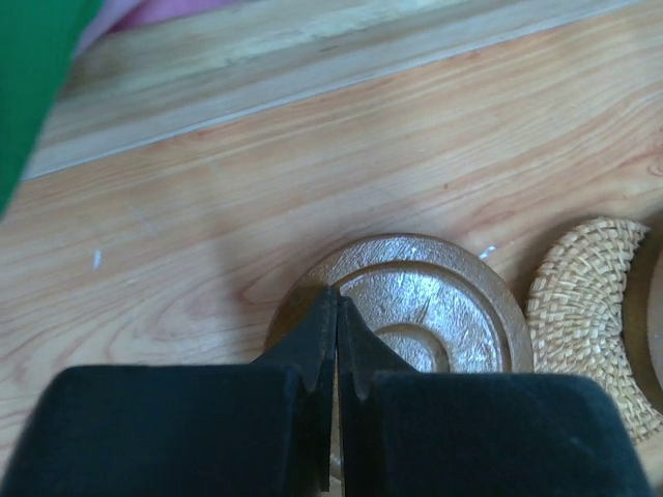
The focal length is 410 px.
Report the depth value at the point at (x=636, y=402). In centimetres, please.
20.0
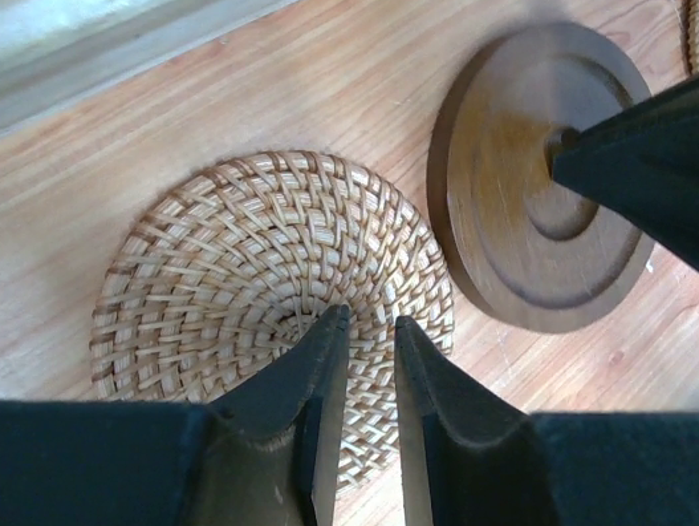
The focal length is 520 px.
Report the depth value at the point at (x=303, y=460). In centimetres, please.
7.3
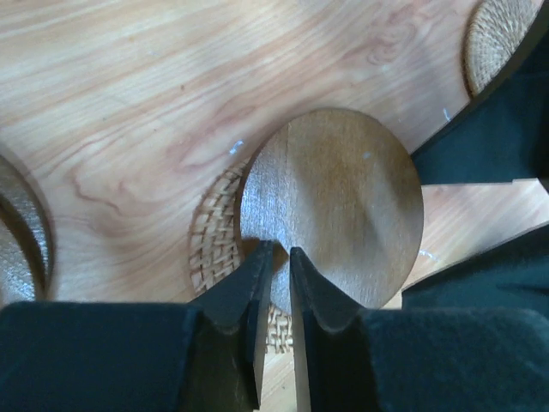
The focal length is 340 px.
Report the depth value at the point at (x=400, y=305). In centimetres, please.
21.4
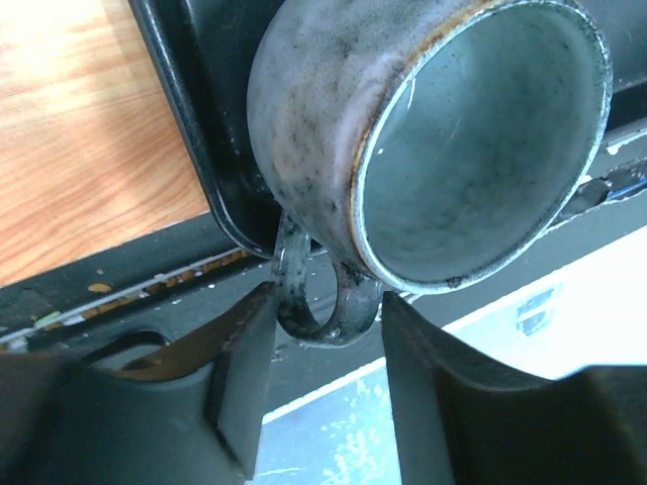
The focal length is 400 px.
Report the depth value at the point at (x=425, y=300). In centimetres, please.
26.4
